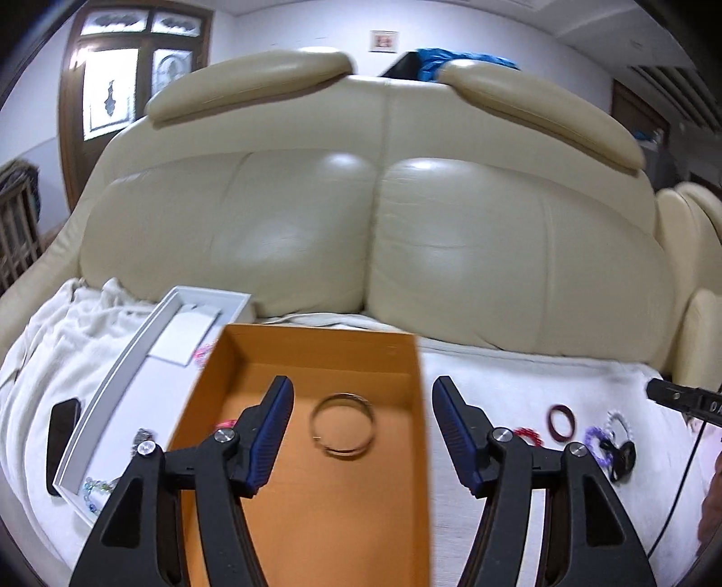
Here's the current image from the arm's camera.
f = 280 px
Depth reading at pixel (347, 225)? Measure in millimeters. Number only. 378
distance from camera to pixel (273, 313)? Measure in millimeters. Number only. 380
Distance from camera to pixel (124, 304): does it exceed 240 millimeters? Yes.
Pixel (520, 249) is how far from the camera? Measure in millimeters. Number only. 320
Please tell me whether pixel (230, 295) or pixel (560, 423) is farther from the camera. pixel (230, 295)
